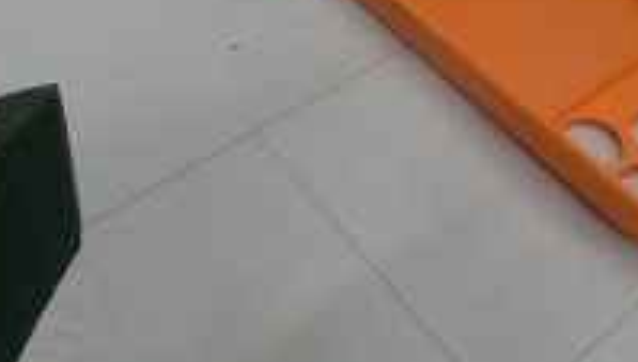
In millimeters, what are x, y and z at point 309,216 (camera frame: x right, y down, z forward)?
(-2, 9, 170)

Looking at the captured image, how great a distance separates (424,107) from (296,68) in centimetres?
3.7

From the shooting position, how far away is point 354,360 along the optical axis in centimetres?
15.1

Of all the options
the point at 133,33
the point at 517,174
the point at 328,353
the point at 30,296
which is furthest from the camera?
the point at 133,33

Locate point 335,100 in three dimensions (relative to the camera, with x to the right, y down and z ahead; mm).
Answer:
(4, -22, 190)

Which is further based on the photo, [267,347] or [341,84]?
[341,84]

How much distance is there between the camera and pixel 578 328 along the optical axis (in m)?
0.16

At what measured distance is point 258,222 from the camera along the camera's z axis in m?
0.17

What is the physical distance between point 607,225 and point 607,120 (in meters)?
0.03

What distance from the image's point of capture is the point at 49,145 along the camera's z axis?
8.8 cm

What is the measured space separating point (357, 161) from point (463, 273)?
3.9 cm

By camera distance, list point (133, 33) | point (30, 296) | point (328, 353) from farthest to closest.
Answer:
point (133, 33)
point (328, 353)
point (30, 296)

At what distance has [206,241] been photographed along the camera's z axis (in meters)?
0.17

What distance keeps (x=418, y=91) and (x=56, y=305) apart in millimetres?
108

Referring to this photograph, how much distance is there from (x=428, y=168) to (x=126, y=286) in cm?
8.0

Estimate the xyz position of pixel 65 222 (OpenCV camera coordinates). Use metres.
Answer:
(-0.034, 0.006, 0.094)

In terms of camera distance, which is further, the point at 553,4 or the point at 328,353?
the point at 553,4

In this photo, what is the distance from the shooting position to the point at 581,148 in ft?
0.57

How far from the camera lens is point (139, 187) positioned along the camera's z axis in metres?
0.17

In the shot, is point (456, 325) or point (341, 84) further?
point (341, 84)

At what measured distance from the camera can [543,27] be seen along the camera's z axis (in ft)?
0.68

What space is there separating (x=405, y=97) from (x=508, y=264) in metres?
0.05

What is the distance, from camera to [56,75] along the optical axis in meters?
0.19
